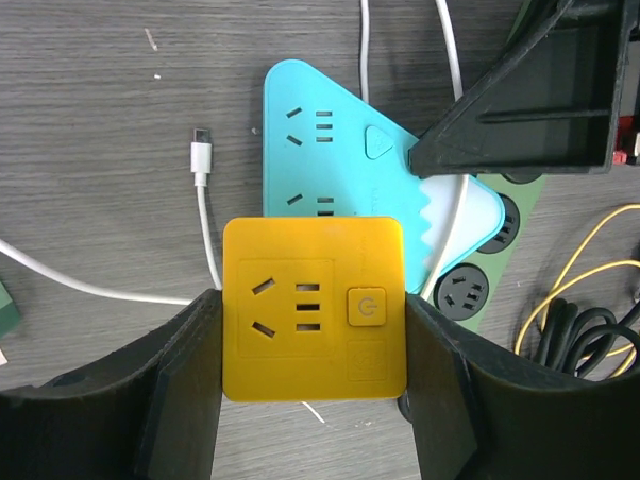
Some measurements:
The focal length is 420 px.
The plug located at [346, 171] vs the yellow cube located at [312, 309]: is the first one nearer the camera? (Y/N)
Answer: N
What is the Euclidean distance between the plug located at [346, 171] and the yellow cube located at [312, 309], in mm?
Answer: Straight line: 87 mm.
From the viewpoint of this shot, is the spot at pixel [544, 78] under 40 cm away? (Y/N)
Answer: Y
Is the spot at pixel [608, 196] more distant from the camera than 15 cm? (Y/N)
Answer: Y
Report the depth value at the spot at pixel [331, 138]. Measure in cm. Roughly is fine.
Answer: 20 cm, roughly.
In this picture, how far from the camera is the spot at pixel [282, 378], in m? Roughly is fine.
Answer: Maybe 0.13 m.
